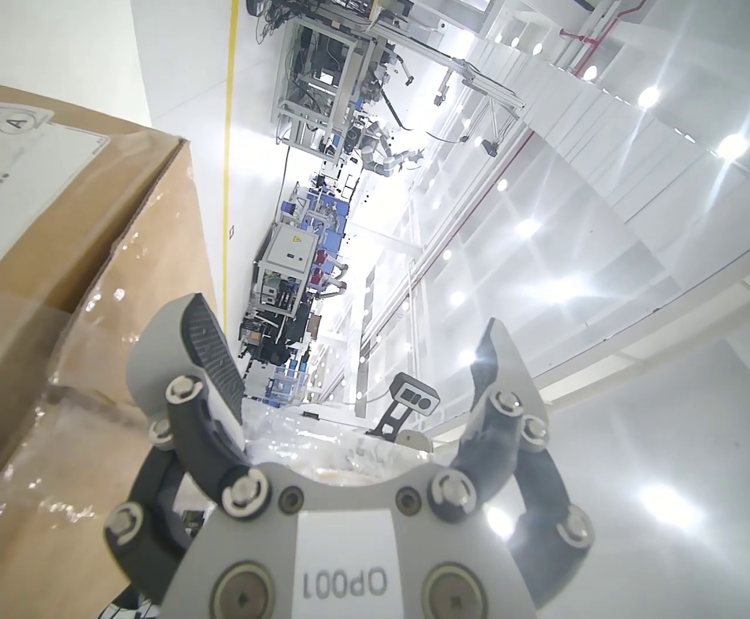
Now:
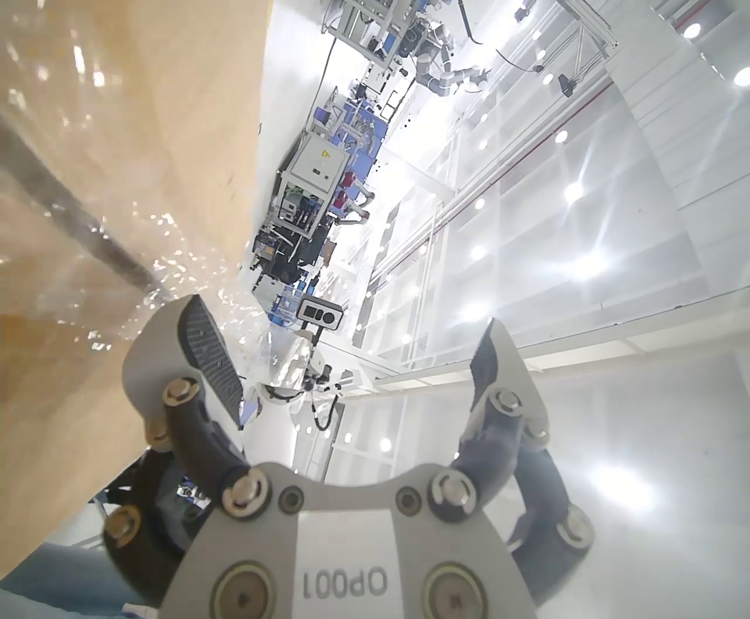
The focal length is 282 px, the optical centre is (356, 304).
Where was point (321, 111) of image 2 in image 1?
[287, 204]
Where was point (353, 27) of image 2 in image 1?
[302, 135]
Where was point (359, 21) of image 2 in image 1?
[306, 130]
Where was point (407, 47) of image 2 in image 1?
[350, 143]
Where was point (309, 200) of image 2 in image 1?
[288, 282]
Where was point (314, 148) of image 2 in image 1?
[285, 236]
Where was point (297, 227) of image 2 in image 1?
[280, 309]
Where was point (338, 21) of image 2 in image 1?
[289, 133]
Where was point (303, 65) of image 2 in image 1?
[264, 171]
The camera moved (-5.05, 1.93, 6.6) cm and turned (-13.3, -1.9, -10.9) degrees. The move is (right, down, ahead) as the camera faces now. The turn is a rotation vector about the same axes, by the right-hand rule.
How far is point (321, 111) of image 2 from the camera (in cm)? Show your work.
In image 1: (287, 204)
Lens distortion: small
Corrected for the turn = (287, 204) rotated by (13.3, 1.9, 10.9) degrees = (318, 111)
Disparity in x = 318 − 321 = -3 px, too small to triangulate
Depth by eye ≈ 505.5 cm
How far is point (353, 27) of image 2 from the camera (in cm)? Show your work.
In image 1: (302, 135)
Lens distortion: too large to triangulate
Depth by eye ≈ 298.1 cm
